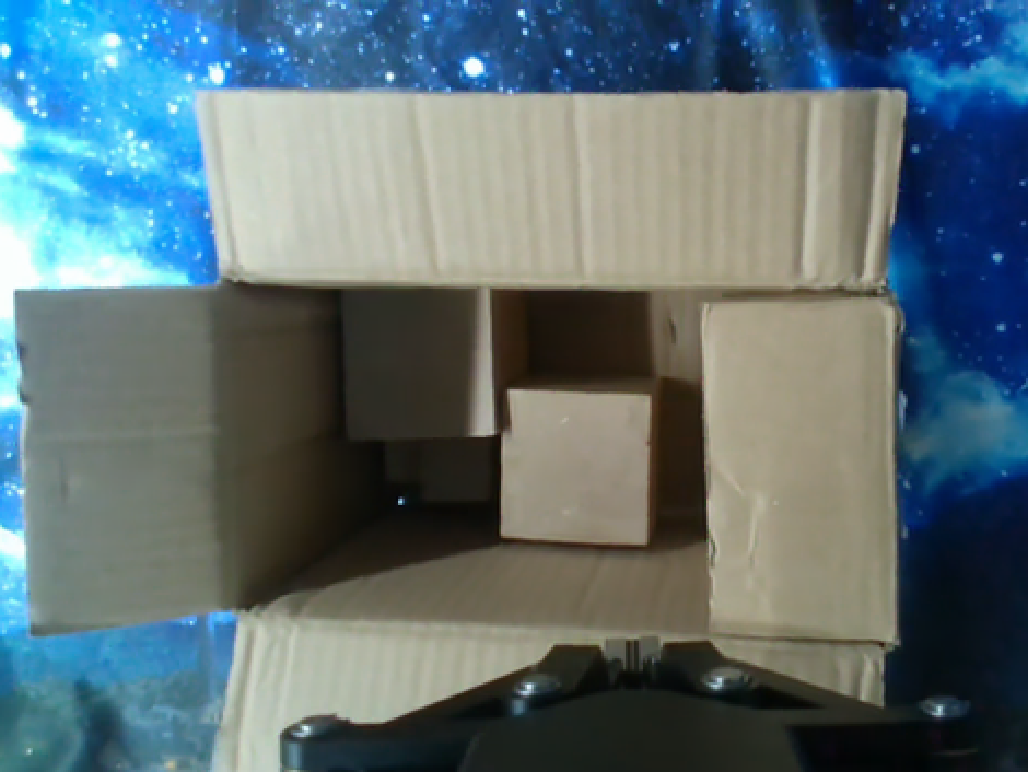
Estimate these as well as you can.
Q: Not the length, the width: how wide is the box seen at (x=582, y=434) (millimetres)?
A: about 58 mm
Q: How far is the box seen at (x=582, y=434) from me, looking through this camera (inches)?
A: about 14.7 in
